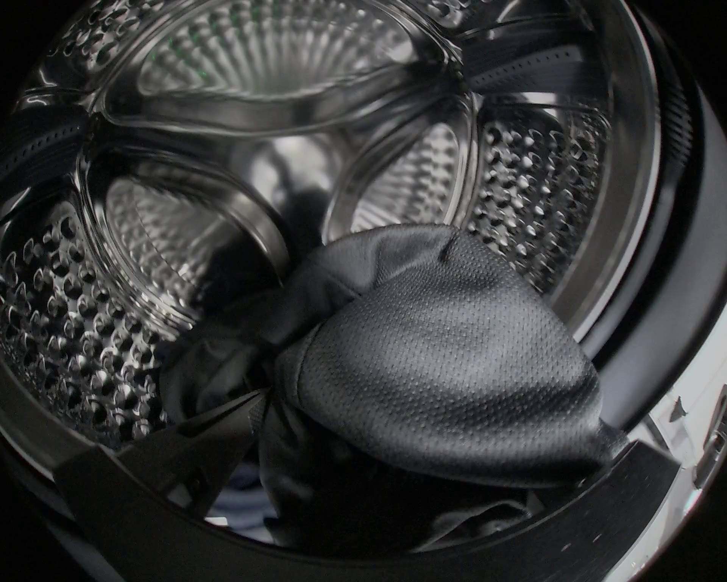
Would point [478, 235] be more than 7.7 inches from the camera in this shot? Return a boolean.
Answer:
True
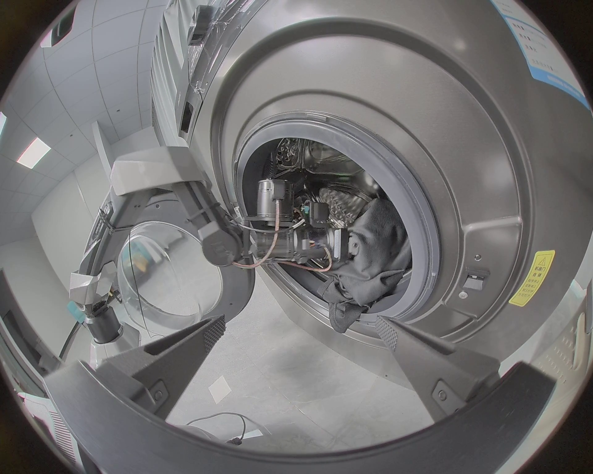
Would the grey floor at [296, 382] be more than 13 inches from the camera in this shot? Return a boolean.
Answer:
True
